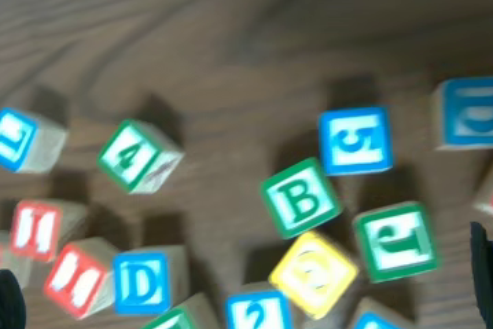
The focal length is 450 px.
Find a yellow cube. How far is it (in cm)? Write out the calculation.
Position in the image: (313, 274)
Edge pixels: (292, 300), (337, 245)
Size in pixels = √((337 − 292)² + (300 − 245)²) = 71 px
True size ≈ 3.4 cm
Distance from the camera = focal length × true size ÷ size in pixels = 450 × 3.4 ÷ 71 = 21.5 cm
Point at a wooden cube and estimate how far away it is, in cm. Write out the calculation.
Position in the image: (78, 287)
Edge pixels: (76, 318), (83, 240)
Size in pixels = √((83 − 76)² + (318 − 240)²) = 78 px
True size ≈ 4.1 cm
Distance from the camera = focal length × true size ÷ size in pixels = 450 × 4.1 ÷ 78 = 23.7 cm
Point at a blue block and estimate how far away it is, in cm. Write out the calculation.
Position in the image: (353, 128)
Edge pixels: (320, 144), (391, 137)
Size in pixels = √((391 − 320)² + (144 − 137)²) = 71 px
True size ≈ 3.3 cm
Distance from the camera = focal length × true size ÷ size in pixels = 450 × 3.3 ÷ 71 = 20.9 cm
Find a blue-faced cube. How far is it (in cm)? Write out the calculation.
Position in the image: (478, 102)
Edge pixels: (475, 77), (481, 147)
Size in pixels = √((481 − 475)² + (147 − 77)²) = 70 px
True size ≈ 3.2 cm
Distance from the camera = focal length × true size ÷ size in pixels = 450 × 3.2 ÷ 70 = 20.6 cm
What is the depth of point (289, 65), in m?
0.256
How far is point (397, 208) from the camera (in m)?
0.203
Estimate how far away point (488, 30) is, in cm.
23.0
